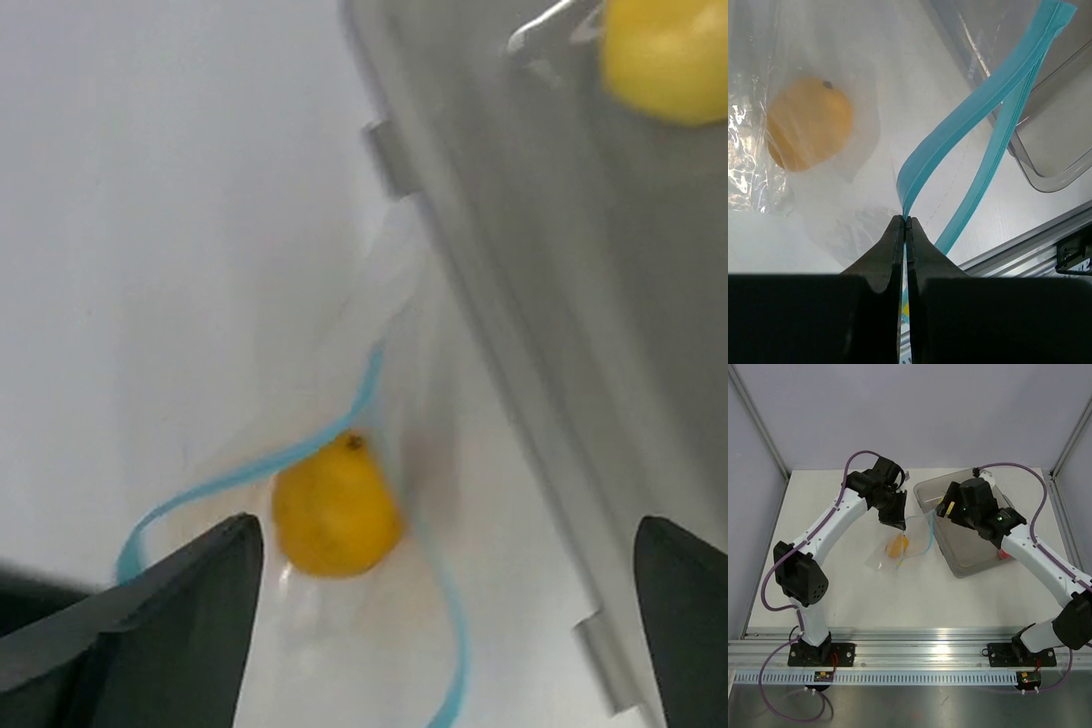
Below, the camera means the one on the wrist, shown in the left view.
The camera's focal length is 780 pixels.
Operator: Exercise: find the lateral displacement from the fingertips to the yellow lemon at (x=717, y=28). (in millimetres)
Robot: right: 97
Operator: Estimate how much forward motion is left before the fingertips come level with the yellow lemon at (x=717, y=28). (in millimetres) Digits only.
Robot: 209
